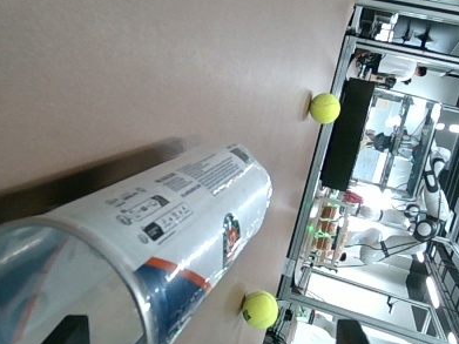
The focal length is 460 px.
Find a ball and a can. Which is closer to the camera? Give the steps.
Ball: pixel (260, 310), depth: about 83.0 cm
Can: pixel (129, 257), depth: about 15.4 cm
Depths: 15.4 < 83.0
Closer: can
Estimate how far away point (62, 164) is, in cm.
20.2
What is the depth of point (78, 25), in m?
0.187
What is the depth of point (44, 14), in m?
0.166
